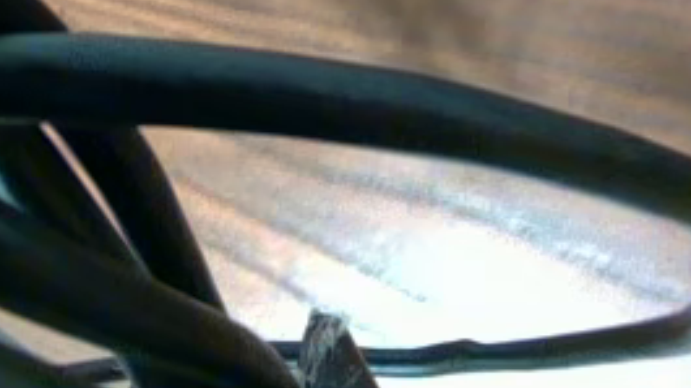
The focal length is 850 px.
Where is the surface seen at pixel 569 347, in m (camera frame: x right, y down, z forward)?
(0.048, 0.033, 0.200)

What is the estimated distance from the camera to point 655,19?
18.5cm

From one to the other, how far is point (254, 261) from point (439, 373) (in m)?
0.058

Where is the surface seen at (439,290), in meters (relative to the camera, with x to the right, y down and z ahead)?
(0.022, 0.023, 0.214)

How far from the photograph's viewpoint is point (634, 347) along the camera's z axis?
7.51 inches

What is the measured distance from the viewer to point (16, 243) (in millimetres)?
70

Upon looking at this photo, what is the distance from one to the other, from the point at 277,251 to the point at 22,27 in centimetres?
16.2

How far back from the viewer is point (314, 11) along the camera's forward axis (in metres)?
0.221

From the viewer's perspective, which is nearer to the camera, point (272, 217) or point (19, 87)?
point (19, 87)

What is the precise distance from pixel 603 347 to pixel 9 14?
156 mm

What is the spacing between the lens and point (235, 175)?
237mm

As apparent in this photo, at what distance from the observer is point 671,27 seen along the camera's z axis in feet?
0.604

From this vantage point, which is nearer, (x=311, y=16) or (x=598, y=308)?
(x=598, y=308)

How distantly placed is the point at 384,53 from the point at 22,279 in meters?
0.154

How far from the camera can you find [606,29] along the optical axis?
7.47 inches

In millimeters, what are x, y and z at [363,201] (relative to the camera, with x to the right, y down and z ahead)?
(4, 2, 220)

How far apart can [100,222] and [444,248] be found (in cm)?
13.5

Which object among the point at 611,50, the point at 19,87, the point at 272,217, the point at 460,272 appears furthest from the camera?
the point at 272,217

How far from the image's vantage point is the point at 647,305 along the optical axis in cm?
19.4

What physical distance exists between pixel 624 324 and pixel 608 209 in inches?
0.97

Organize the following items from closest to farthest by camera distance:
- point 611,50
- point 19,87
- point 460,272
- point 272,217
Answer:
point 19,87, point 611,50, point 460,272, point 272,217

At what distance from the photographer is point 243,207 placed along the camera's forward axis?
9.35 inches
